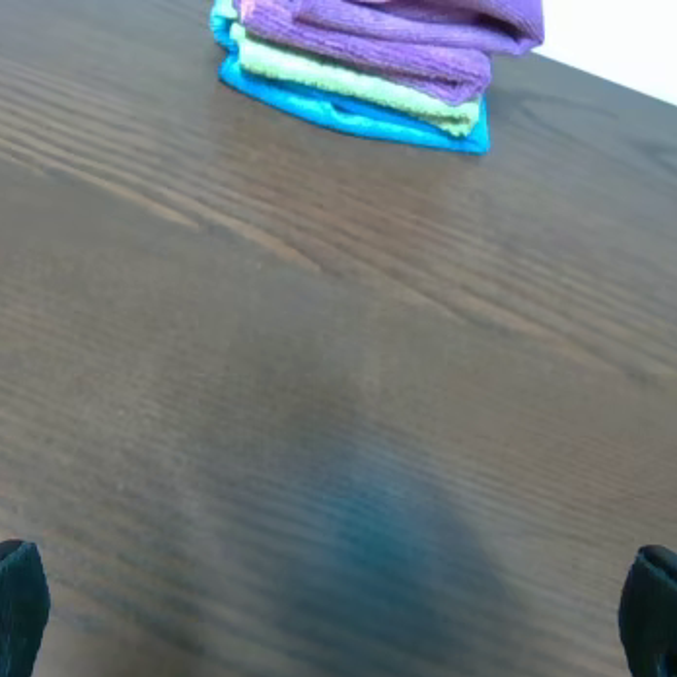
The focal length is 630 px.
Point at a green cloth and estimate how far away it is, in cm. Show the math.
Position in the image: (273, 61)
Endpoints: (238, 46), (477, 122)
Span in pixels = √((477 − 238)² + (122 − 46)²) = 251 px
Real span ≈ 15.0 cm
Depth = focal length × real span / span in pixels = 630 × 15.0 / 251 = 37.6 cm
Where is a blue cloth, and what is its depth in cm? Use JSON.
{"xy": [329, 109], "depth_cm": 37.6}
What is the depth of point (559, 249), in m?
0.366
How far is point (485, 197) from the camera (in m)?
0.382
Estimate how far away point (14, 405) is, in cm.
22.5
